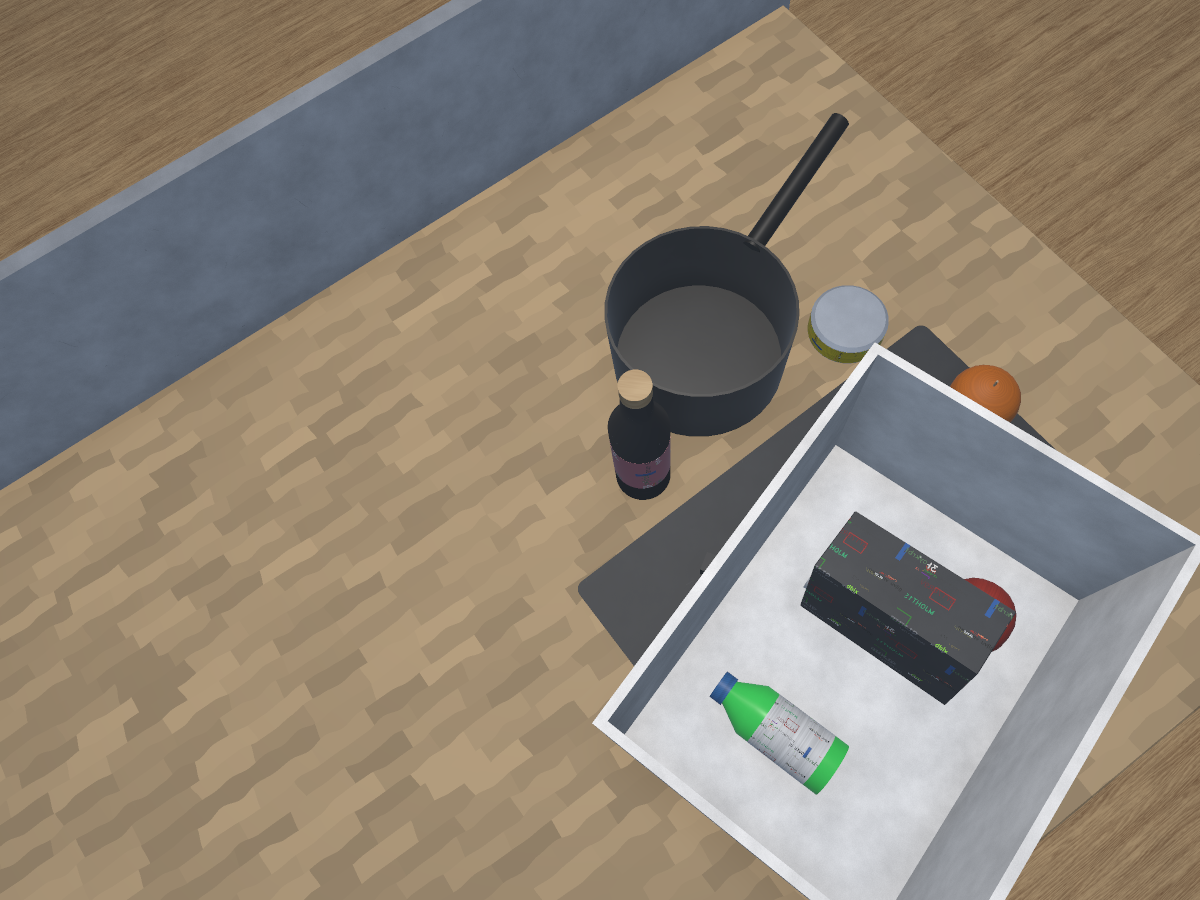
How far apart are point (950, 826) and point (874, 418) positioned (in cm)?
37.8

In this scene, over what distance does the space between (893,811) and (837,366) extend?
0.467 m

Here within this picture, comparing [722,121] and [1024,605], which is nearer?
[1024,605]

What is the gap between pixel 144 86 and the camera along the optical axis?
2.217 m

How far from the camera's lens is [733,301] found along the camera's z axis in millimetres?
1052

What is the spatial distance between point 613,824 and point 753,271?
593 mm

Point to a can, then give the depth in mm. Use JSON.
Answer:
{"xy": [847, 323], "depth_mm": 997}

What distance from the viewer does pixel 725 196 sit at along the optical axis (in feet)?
3.641

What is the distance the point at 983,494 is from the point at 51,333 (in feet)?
3.065

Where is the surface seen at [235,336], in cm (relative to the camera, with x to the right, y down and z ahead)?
(-43.6, -13.6, 107.6)

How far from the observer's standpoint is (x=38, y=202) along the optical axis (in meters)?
2.113

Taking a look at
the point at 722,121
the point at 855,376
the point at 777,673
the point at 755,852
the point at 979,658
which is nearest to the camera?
the point at 755,852

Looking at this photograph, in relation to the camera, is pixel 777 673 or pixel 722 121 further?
pixel 722 121

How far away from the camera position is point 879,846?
32.94 inches

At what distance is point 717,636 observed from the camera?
916 mm

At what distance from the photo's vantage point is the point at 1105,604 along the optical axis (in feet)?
2.667

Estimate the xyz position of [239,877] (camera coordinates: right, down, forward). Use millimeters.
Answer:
(-350, 415, 874)

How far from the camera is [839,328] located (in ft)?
3.265
